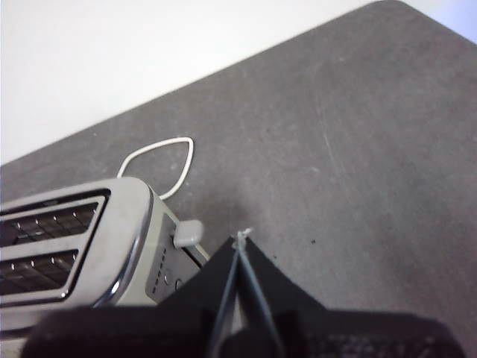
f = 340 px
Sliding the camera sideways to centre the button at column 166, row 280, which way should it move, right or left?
Left
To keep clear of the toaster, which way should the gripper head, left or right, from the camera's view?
Right
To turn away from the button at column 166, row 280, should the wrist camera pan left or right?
Right
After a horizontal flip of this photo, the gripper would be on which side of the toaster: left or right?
Left
